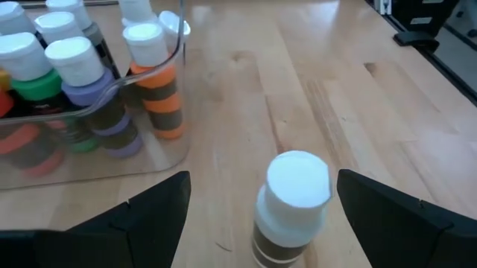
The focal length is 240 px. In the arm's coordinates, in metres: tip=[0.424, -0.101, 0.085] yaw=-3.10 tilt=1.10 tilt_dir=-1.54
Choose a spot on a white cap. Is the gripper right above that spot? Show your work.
White cap: pixel (71, 55)
Going straight down, the gripper lands at: (262, 178)
Gap right in the image ≈ -0.116 m
Gap up in the image ≈ 0.078 m
Image right, in the arm's axes = (cos(yaw), sin(yaw)) = (cos(-3.10), sin(-3.10)) = (-0.999, -0.042)
Image up, in the arm's axes = (-sin(yaw), cos(yaw)) = (0.042, -0.999)
Move = gap right · image right + gap up · image up = -0.116 · (-0.999, -0.042) + 0.078 · (0.042, -0.999) = (0.119, -0.073) m
Target = tip + move = (0.424, -0.101) + (0.119, -0.073) = (0.543, -0.174) m
Length of the move = √(0.119² + (-0.073)²) = 0.140 m
Lined up (within 0.02 m)? 0.140 ≥ 0.02, so no
